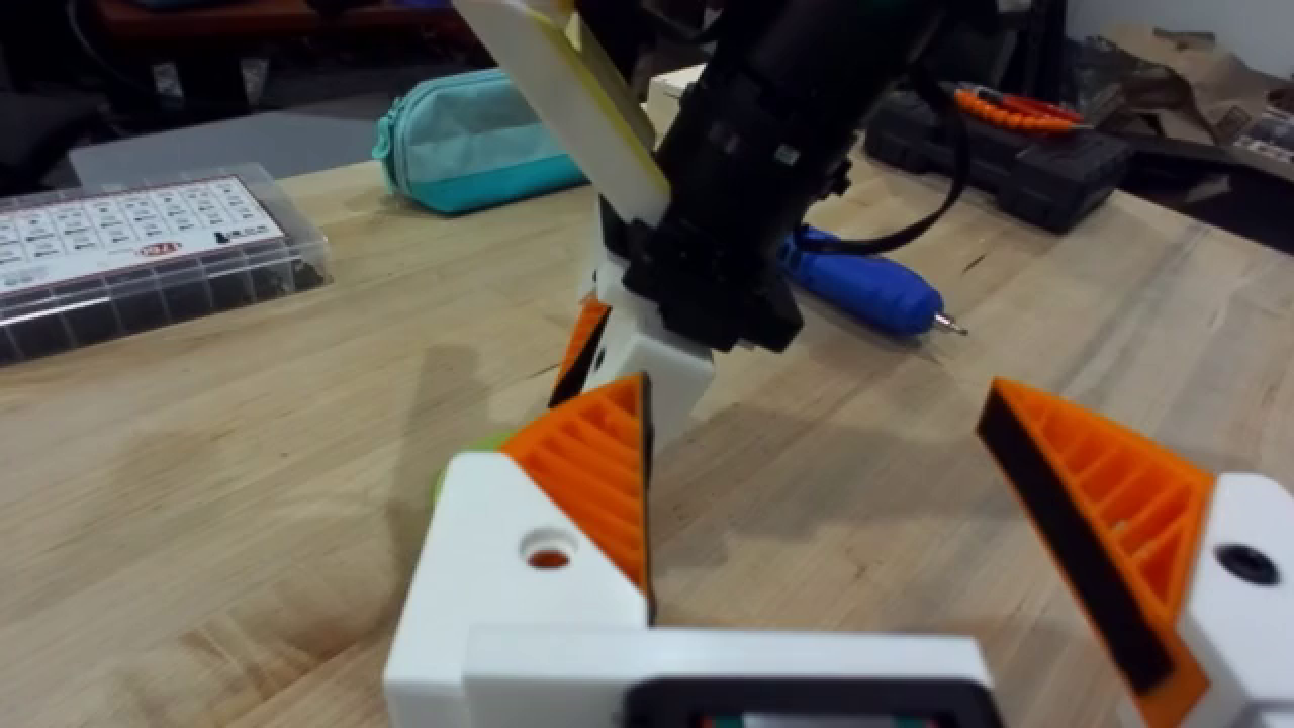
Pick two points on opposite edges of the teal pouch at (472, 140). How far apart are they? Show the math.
Physical size: about 9.9 cm
Opposite edges: (456, 75), (488, 204)
Size in pixels = sqrt((488 - 456)^2 + (204 - 75)^2) = 133 px
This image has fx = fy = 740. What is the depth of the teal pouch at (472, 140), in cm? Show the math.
Distance from the camera = focal length * physical size / size in pixels = 740 * 9.9 / 133 = 55.1 cm
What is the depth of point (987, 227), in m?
0.701
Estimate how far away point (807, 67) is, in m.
0.223
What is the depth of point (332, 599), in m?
0.307
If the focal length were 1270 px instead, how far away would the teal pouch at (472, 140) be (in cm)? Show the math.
Distance from the camera = focal length * physical size / size in pixels = 1270 * 9.9 / 133 = 94.5 cm
